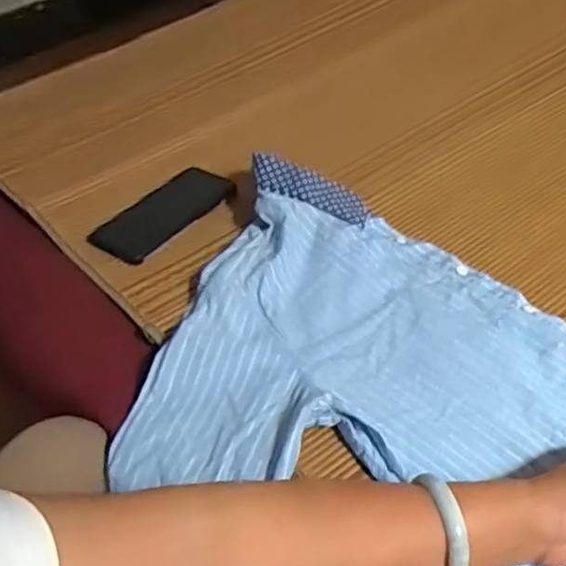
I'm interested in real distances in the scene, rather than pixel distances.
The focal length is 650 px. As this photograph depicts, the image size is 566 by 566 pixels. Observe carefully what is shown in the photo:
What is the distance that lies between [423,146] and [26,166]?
0.493 m

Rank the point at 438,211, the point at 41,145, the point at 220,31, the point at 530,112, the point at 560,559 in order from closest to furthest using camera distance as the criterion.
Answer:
the point at 560,559
the point at 438,211
the point at 530,112
the point at 41,145
the point at 220,31

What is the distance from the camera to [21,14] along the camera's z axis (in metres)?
2.237

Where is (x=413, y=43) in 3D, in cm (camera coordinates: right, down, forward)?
(19.2, -34.7, 97.6)

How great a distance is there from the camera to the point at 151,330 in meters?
0.615

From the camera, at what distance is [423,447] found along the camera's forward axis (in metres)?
0.491

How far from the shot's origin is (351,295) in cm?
62.5

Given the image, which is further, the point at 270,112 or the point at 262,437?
the point at 270,112

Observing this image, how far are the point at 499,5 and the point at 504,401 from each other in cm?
73.7

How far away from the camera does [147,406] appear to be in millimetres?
559

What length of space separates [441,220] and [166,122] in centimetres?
38.4

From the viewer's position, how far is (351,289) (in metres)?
0.629

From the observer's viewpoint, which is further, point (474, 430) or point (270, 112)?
point (270, 112)

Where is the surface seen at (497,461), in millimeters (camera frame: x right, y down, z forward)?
(166, 138, 477)

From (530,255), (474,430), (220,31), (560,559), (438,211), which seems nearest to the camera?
(560,559)

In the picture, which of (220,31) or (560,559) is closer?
(560,559)

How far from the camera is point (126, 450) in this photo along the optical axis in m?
0.529

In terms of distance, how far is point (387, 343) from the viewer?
1.897 ft

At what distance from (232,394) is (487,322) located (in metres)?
0.239

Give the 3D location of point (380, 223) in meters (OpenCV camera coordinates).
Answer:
(0.103, -0.062, 0.688)

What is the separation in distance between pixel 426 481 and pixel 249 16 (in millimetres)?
891

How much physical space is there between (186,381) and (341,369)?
13.5 centimetres

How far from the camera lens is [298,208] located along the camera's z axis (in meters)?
0.677
